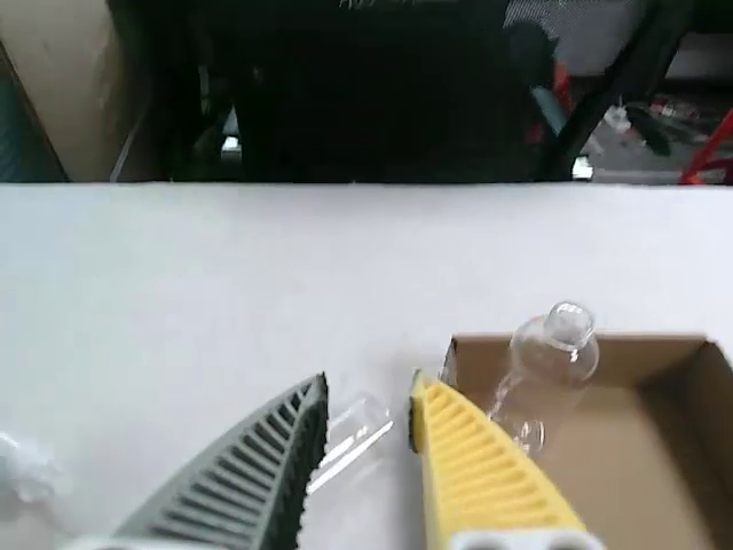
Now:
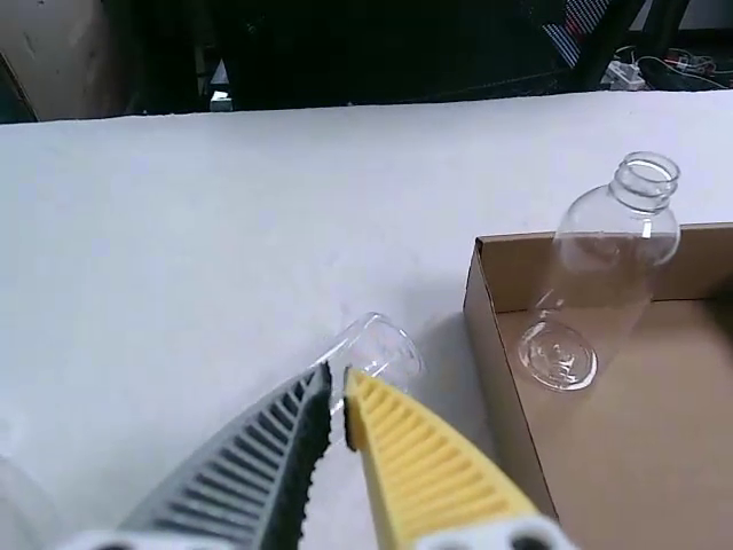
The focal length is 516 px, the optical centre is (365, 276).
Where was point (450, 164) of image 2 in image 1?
[436, 247]
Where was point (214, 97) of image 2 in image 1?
[225, 146]
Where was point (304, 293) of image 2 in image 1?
[308, 365]
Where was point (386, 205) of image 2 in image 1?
[380, 284]
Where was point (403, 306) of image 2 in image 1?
[391, 380]
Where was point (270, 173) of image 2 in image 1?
[282, 249]
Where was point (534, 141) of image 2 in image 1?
[509, 228]
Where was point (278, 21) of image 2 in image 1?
[291, 96]
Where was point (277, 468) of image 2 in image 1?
on the gripper
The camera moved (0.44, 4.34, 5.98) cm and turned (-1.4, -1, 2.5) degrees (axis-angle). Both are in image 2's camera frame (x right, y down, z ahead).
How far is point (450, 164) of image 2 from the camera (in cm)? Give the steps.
In image 1: (436, 247)
Lens distortion: small
Corrected for the turn = (436, 247) rotated by (1.4, 1, -2.5) degrees = (444, 231)
Disparity in y = 231 − 164 = 67 px
Pixels from centre = 231 − 276 = -45 px
Depth = (focal length × move down − pixels from centre × move ahead) / disparity = (516 × 4.34 − (-45) × 5.98) / 67 = (2239.44 − (-269.1)) / 67 = 2508.54 / 67 = 37.4 cm
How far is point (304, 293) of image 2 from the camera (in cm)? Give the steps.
In image 1: (308, 365)
Lens distortion: small
Corrected for the turn = (308, 365) rotated by (1.4, 1, -2.5) degrees = (321, 354)
Disparity in y = 354 − 293 = 61 px
Pixels from centre = 354 − 276 = 78 px
Depth = (focal length × move down − pixels from centre × move ahead) / disparity = (516 × 4.34 − 78 × 5.98) / 61 = (2239.44 − 466.44) / 61 = 1773 / 61 = 29.1 cm
